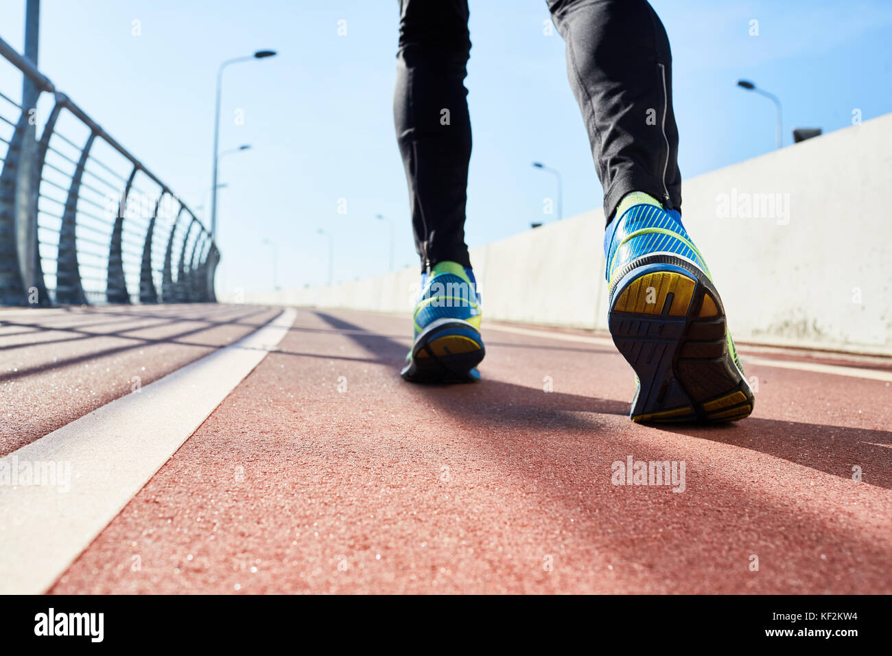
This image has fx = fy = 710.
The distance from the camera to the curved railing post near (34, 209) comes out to 3.8 metres.
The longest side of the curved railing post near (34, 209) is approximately 1.1 metres.
